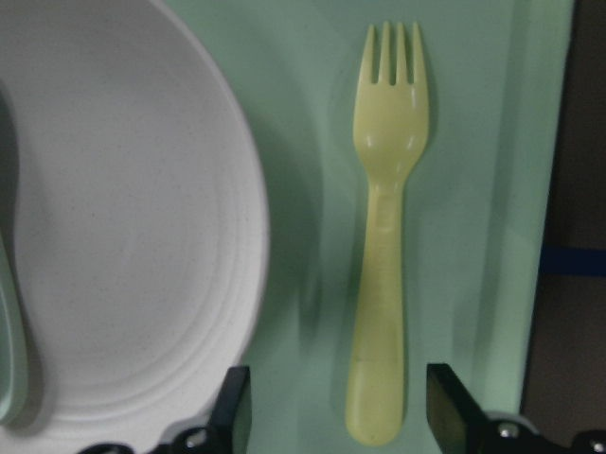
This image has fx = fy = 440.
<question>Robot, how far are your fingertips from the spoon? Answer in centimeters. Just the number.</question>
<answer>13.6</answer>
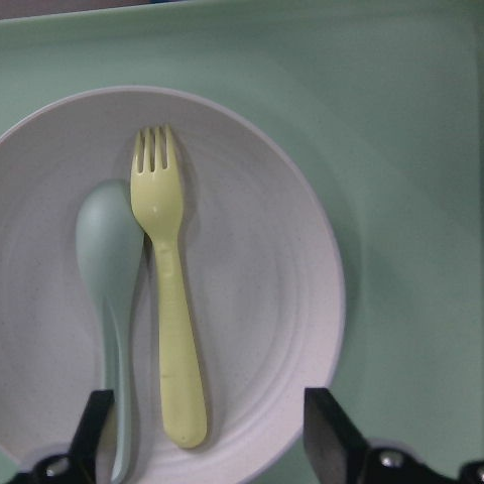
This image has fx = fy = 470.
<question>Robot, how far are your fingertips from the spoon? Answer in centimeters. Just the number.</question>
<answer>10.0</answer>
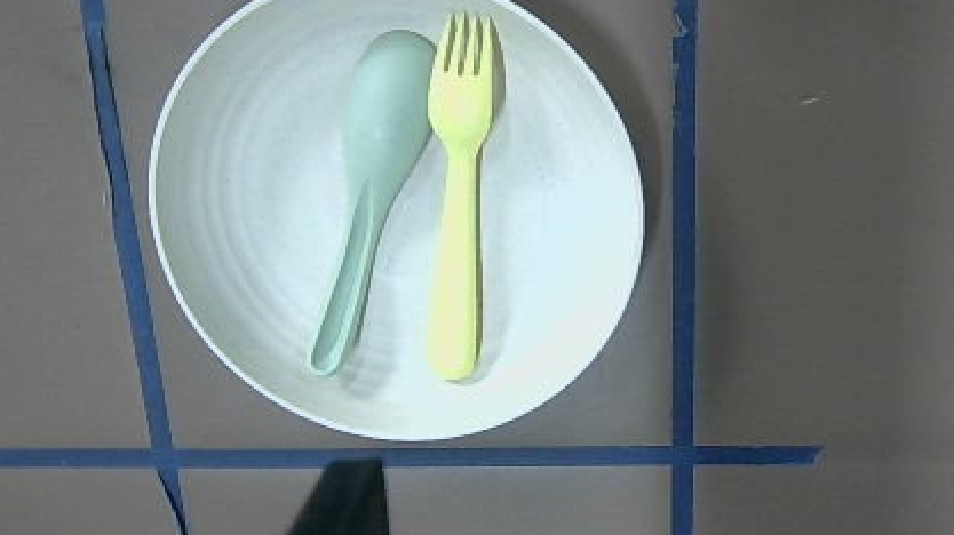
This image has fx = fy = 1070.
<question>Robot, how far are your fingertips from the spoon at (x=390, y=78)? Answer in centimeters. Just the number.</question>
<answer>29.7</answer>
